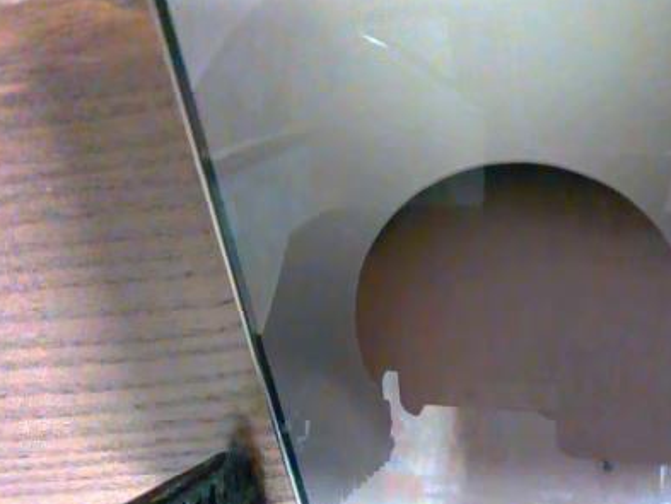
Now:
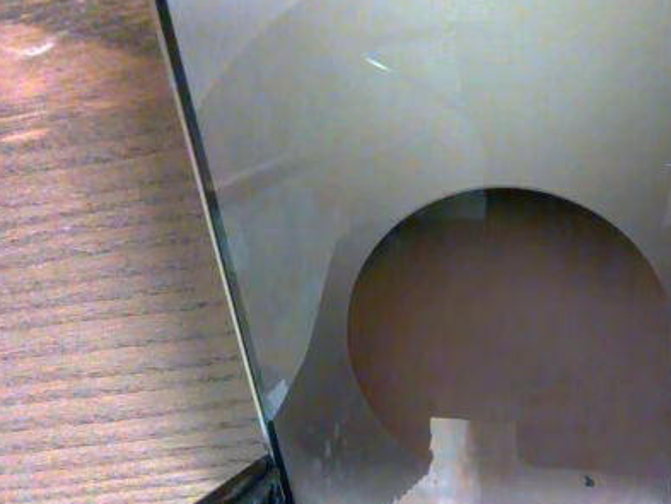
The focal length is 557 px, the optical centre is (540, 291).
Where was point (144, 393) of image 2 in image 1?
[128, 364]
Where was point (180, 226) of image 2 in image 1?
[167, 191]
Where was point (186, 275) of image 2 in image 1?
[174, 243]
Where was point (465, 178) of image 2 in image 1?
[467, 148]
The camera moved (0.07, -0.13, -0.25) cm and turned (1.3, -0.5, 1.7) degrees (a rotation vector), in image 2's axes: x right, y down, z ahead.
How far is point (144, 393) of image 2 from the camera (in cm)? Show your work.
Same point in image 1: (128, 364)
Lens distortion: small
With the camera's turn undone = (128, 364) rotated by (-1.3, 0.5, -1.7) degrees = (137, 388)
Parallax in x = 137 − 144 = -7 px, too small to triangulate
Depth ≈ 9.2 cm
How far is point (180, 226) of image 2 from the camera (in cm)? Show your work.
Same point in image 1: (167, 191)
Lens distortion: small
With the camera's turn undone = (167, 191) rotated by (-1.3, 0.5, -1.7) degrees = (173, 215)
Parallax in y = 215 − 226 = -11 px
Pixels from centre = 215 − 291 = -76 px
Depth = (focal length × move down − pixels from centre × move ahead) ÷ parallax = (557 × (-0.13) − (-76) × (-0.25)) ÷ (-11) = (-72.41 − 19) ÷ (-11) = -91.41 ÷ (-11) = 8.3 cm
